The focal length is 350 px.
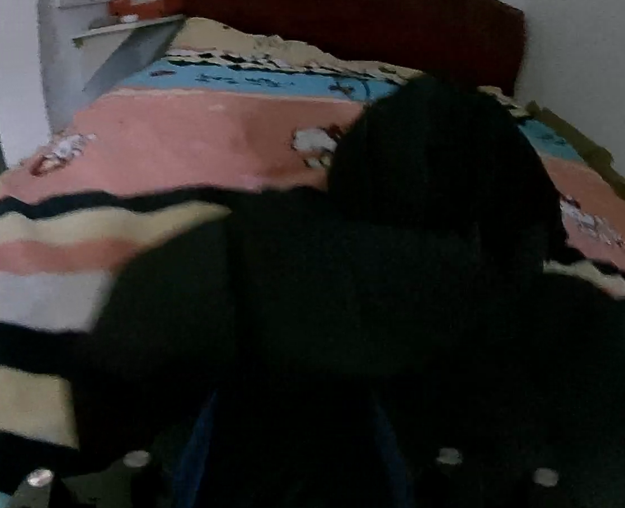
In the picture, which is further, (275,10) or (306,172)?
(275,10)

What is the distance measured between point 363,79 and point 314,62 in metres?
0.204

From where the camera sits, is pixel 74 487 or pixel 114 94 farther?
pixel 114 94

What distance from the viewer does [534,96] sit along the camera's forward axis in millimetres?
1234

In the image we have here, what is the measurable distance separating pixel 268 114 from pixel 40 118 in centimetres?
81.8

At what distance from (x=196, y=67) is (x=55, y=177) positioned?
0.737 metres

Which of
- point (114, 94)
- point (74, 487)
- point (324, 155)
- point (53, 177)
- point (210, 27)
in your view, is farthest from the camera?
point (210, 27)

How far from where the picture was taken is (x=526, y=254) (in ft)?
0.939

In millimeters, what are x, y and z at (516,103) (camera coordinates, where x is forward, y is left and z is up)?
(1296, -951, 738)

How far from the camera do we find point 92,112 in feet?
1.820

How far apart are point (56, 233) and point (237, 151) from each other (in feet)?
0.802

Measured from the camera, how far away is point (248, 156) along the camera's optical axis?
41.5 centimetres

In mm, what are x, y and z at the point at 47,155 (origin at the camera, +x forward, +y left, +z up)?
(379, 379, 161)

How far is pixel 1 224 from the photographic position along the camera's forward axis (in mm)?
243

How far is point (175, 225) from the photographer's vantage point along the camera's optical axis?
0.871 feet

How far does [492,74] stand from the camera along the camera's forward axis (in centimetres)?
131.3

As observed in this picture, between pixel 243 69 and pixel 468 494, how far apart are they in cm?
108.5

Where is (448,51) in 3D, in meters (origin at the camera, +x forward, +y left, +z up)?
(1.253, -0.604, 0.916)

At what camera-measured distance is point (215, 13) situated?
1102mm

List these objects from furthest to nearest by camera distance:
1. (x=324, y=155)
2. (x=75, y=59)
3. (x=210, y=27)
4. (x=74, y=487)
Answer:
1. (x=210, y=27)
2. (x=75, y=59)
3. (x=324, y=155)
4. (x=74, y=487)

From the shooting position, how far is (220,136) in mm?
459

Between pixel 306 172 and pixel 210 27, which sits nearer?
pixel 306 172

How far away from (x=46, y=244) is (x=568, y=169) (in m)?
1.199
